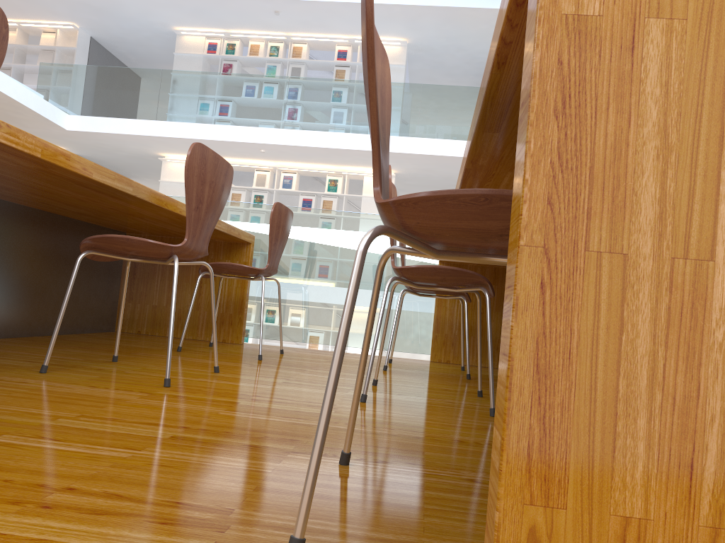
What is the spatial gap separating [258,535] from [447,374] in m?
2.19

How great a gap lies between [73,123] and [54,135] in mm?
616

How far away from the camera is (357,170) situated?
9555mm

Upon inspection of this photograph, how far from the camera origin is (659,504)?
36 centimetres

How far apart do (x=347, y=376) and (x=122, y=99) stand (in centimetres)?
778

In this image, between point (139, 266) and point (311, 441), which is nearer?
point (311, 441)

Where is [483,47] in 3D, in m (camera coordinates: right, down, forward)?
(1.84, -3.39, 9.50)

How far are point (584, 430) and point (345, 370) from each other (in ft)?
7.43

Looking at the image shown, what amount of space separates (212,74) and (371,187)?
2769 mm

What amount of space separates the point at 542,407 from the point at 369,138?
817 cm

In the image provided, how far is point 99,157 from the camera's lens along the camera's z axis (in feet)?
34.3

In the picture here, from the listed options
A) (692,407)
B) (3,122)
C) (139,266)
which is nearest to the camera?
(692,407)

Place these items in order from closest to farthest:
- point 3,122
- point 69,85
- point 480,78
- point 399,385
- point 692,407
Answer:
1. point 692,407
2. point 3,122
3. point 399,385
4. point 69,85
5. point 480,78

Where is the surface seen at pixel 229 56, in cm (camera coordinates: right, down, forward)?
(-208, -337, 981)

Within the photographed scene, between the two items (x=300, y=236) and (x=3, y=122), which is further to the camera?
(x=300, y=236)

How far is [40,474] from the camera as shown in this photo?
2.78ft

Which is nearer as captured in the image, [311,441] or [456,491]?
[456,491]

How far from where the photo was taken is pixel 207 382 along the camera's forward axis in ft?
6.14

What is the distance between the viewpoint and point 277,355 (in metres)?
2.99

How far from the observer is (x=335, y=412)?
155 cm

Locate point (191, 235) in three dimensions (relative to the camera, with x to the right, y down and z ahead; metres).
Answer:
(-0.51, -0.11, 1.87)

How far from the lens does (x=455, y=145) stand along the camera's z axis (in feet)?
26.9

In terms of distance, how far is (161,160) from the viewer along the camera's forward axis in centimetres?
1025
